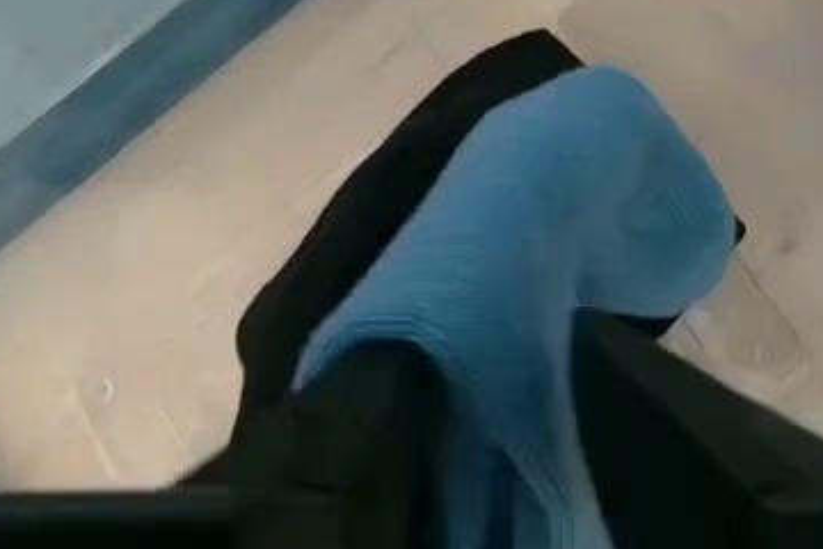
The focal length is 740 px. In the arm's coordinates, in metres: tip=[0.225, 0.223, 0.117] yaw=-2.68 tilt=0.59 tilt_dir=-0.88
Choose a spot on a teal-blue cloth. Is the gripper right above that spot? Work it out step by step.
Teal-blue cloth: pixel (561, 232)
Going straight down, the gripper lands at: (485, 333)
Error right in the picture: about 0.012 m
Error up in the picture: about 0.014 m
Picture right, in the arm's axes = (cos(yaw), sin(yaw)) = (cos(-2.68), sin(-2.68)) = (-0.895, -0.445)
Picture up, in the arm's axes = (-sin(yaw), cos(yaw)) = (0.445, -0.895)
Move = error right * picture right + error up * picture up = 0.012 * (-0.895, -0.445) + 0.014 * (0.445, -0.895) = (-0.005, -0.018) m
New position = tip + move = (0.225, 0.223) + (-0.005, -0.018) = (0.220, 0.205) m
Length of the move = sqrt((-0.005)^2 + (-0.018)^2) = 0.019 m
Lined up (within 0.02 m)? 0.019 < 0.02, so yes
